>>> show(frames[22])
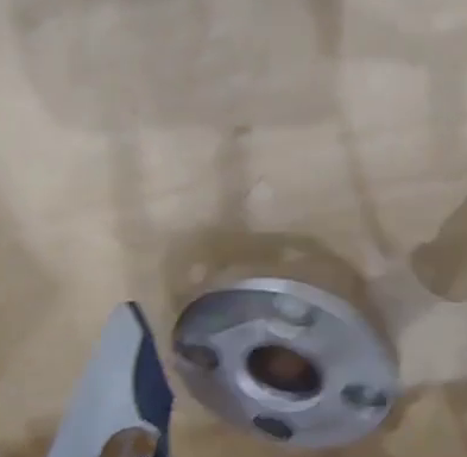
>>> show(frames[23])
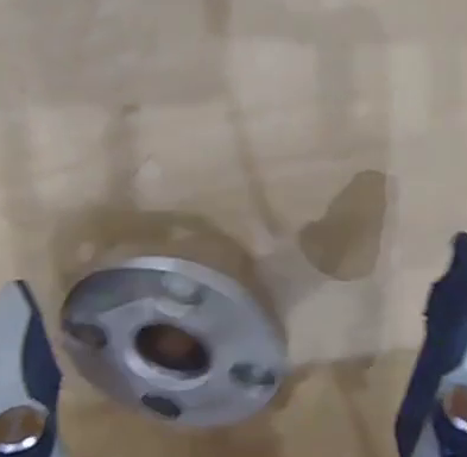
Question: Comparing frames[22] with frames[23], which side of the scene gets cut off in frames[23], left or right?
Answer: left

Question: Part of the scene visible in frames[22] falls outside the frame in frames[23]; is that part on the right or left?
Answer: left

